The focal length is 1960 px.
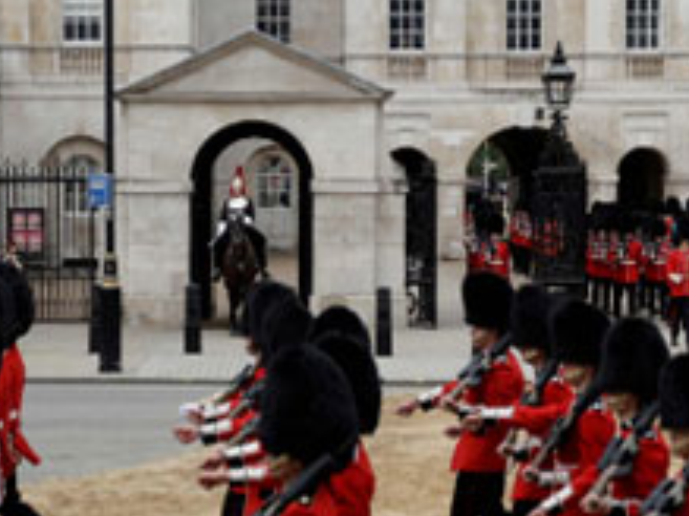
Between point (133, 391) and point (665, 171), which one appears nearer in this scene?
point (133, 391)

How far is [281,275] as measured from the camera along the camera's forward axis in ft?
134

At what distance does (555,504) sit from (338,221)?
18.3 m

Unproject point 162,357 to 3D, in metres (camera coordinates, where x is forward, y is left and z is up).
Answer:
(23.64, 2.20, -1.20)

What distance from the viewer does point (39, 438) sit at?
16872 millimetres

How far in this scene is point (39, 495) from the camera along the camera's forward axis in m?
13.9

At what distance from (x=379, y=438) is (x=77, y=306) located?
1469cm

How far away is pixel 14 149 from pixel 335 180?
19903 mm

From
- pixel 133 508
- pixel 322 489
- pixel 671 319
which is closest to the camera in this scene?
pixel 322 489

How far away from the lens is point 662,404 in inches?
302

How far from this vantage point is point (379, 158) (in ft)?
86.5

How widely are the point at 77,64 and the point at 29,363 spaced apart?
75.0 ft

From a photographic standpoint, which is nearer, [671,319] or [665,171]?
[671,319]

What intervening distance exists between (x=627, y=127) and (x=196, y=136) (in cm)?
2174

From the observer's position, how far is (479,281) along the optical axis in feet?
36.0

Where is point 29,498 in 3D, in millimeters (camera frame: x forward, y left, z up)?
(13735, 2208, -1689)

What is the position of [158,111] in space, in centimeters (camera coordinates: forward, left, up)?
(2613, 247, 195)

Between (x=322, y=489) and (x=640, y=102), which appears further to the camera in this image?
(x=640, y=102)

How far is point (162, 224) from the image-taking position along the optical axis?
2631 cm

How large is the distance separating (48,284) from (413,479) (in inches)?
722

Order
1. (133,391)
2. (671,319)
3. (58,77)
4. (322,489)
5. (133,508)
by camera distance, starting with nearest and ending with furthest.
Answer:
(322,489) → (133,508) → (133,391) → (671,319) → (58,77)

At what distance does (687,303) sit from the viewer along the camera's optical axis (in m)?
23.9

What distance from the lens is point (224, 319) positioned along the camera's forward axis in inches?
1141
